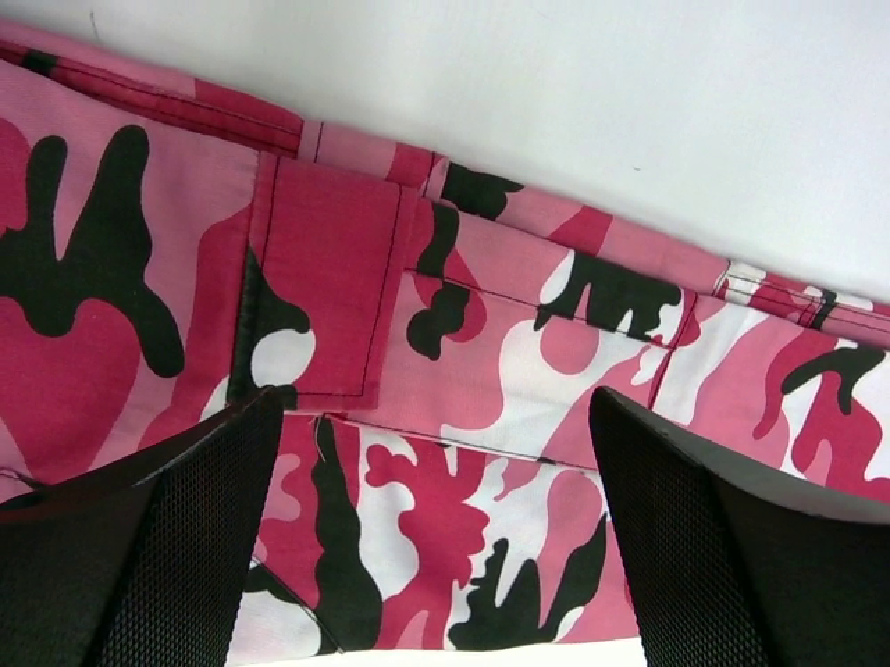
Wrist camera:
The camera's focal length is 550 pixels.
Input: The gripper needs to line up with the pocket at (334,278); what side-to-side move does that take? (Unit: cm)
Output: left: 4.2 centimetres
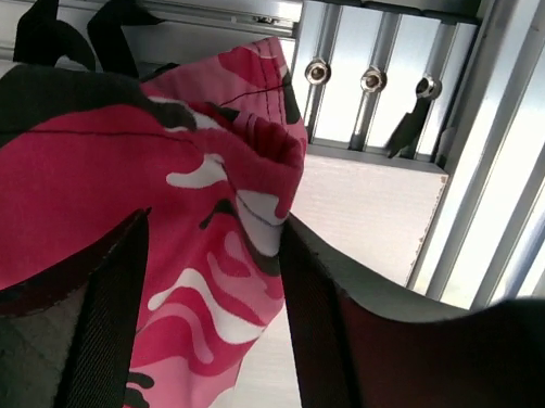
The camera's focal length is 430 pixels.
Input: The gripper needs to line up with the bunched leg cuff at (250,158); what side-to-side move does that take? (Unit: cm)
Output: right: 1.3 centimetres
